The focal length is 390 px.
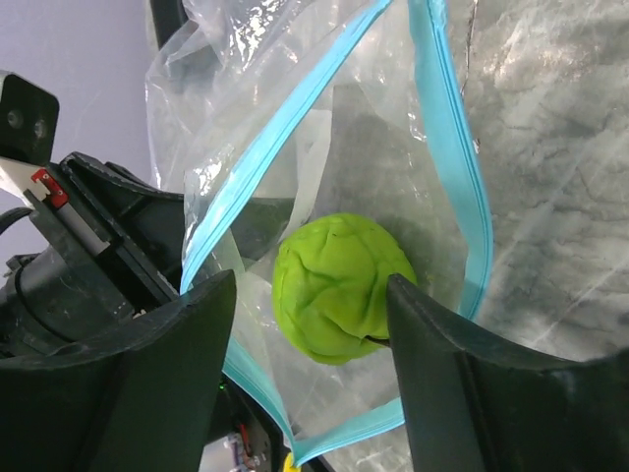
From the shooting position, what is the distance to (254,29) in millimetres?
264

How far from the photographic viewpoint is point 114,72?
532mm

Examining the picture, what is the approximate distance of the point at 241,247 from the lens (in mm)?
208

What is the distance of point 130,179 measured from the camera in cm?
21.7

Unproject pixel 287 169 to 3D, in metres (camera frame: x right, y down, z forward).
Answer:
(-0.019, -0.035, 0.211)

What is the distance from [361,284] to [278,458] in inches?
11.66

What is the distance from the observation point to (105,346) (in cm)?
7.9

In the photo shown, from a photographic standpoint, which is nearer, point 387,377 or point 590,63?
point 590,63

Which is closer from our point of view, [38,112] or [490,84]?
[490,84]

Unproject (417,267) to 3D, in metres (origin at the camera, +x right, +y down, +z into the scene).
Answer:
(0.046, 0.017, 0.189)

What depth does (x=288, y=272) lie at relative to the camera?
0.552 ft

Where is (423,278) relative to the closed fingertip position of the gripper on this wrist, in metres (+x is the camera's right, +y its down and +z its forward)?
(0.054, 0.003, 0.038)

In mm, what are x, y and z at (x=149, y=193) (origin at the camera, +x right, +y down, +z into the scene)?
(-88, -21, 198)

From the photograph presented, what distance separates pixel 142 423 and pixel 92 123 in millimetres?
572

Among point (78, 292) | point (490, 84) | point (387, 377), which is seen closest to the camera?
point (490, 84)

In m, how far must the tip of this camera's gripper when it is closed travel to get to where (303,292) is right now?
0.014

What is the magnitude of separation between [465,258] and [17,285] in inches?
8.60

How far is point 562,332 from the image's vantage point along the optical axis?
0.447ft

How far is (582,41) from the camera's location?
0.382ft

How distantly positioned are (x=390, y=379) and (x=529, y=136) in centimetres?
14.9

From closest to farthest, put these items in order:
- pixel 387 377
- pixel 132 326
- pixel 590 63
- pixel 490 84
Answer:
pixel 132 326 < pixel 590 63 < pixel 490 84 < pixel 387 377

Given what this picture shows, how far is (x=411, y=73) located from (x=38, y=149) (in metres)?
0.202

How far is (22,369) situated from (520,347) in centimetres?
8.6

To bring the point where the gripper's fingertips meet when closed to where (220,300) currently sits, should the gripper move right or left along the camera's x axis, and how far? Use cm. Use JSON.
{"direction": "left", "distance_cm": 2.9}

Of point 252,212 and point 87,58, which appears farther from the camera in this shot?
point 87,58

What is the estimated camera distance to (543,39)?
0.125 metres

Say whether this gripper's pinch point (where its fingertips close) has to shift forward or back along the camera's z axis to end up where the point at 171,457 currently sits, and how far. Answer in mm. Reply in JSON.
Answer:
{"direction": "back", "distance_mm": 58}
